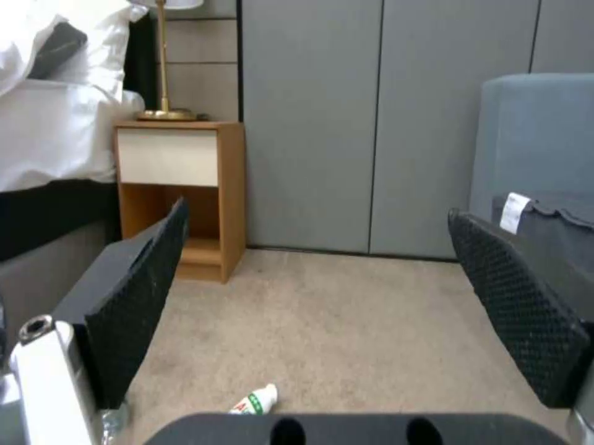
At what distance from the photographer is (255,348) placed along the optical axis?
29.71 inches

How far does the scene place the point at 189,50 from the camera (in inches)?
48.56

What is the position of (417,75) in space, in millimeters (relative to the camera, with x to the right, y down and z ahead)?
(463, -430, 1158)

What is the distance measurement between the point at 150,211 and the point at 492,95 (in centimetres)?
131.8

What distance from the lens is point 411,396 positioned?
0.635m

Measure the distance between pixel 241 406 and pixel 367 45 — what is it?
1.047 m

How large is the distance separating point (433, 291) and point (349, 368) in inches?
19.55

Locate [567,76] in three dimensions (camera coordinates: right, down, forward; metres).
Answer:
(0.861, -0.352, 0.951)

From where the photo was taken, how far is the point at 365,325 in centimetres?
85.5

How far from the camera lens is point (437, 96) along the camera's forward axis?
1164mm

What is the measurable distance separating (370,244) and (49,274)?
1.127 metres

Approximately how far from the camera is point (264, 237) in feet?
4.446

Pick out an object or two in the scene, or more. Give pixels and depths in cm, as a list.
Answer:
- small white bottle [255,402]: 56.5 cm

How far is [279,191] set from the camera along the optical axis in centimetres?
130.7

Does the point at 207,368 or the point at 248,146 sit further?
the point at 248,146

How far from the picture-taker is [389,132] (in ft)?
3.973

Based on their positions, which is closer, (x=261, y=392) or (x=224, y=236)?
(x=261, y=392)
